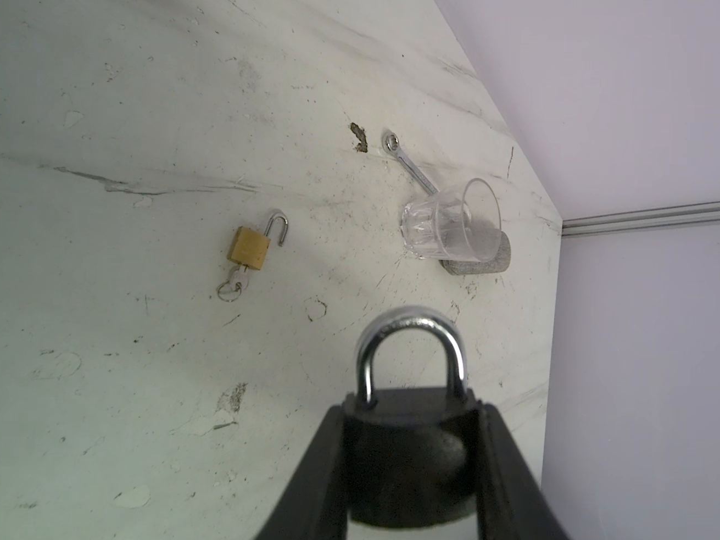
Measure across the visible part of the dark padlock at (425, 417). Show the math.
Real size ≈ 3.1 cm
Opposite edges: (345, 417), (478, 417)
Size in the image = 478 − 345 = 133 px
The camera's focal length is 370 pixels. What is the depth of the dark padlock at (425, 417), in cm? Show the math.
Depth = focal length × real size ÷ size in the image = 370 × 3.1 ÷ 133 = 8.6 cm
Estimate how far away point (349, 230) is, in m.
0.367
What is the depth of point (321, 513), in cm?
6.4
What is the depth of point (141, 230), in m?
0.234
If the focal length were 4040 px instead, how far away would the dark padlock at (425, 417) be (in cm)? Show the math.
Depth = focal length × real size ÷ size in the image = 4040 × 3.1 ÷ 133 = 94.2 cm
